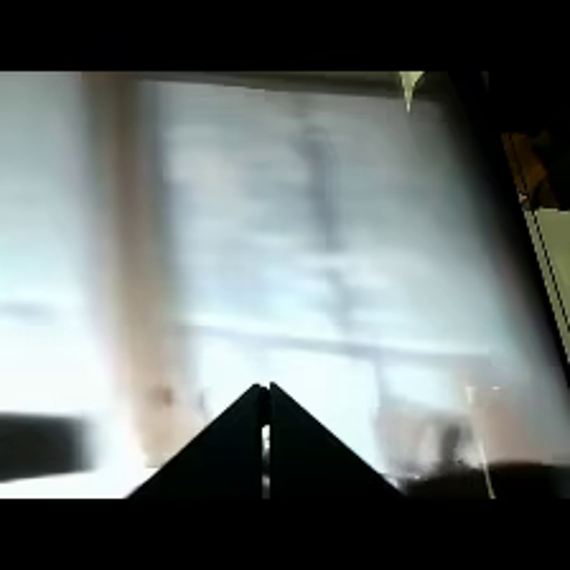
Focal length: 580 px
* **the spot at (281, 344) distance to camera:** 61cm
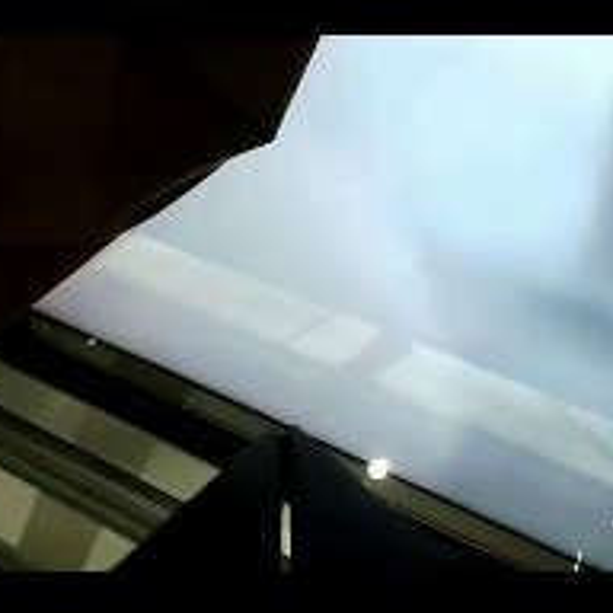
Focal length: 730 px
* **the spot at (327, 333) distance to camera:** 30cm
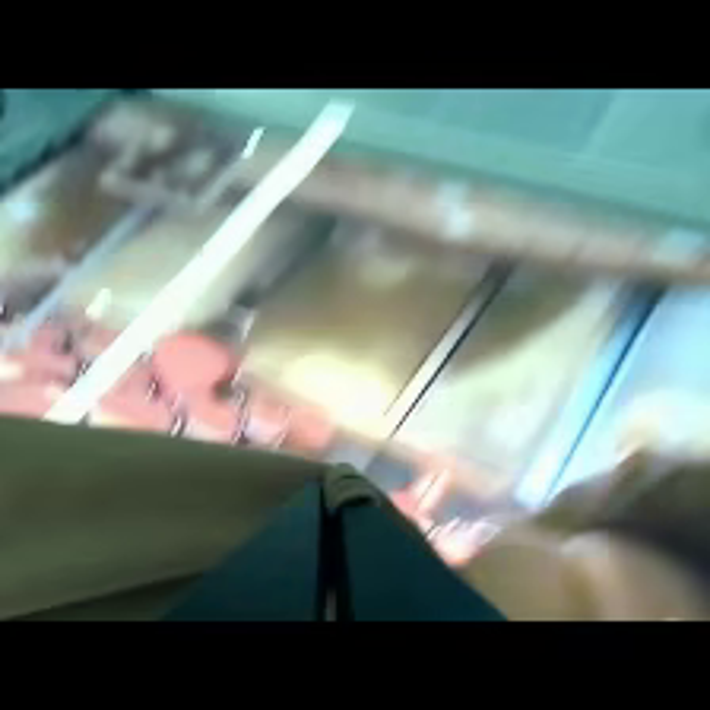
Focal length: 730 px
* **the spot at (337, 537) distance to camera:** 14cm
